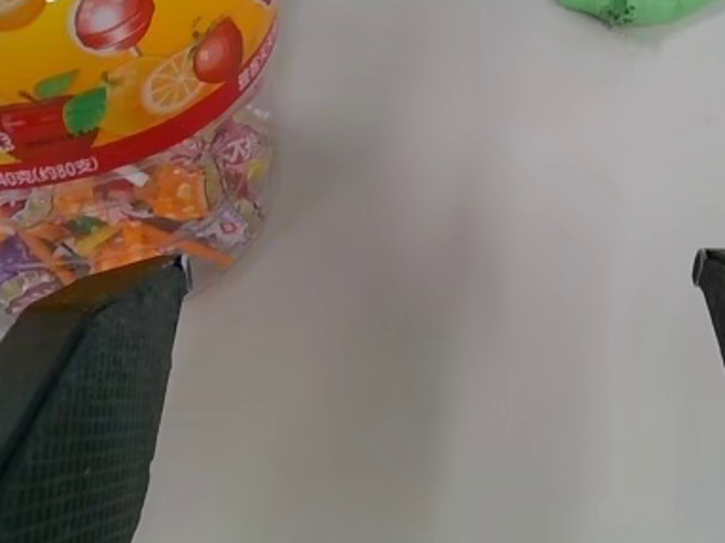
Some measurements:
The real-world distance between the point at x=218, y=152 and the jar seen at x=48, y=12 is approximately 7.5 cm.
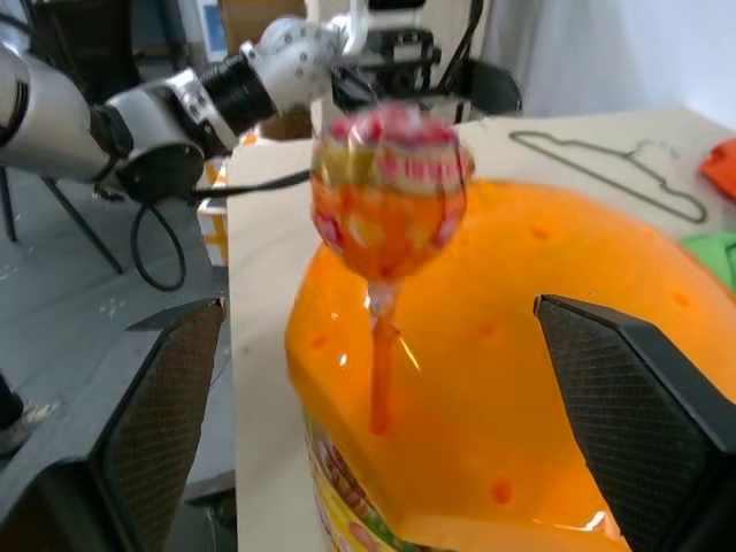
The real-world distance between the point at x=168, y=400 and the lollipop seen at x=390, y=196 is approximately 5.1 cm.
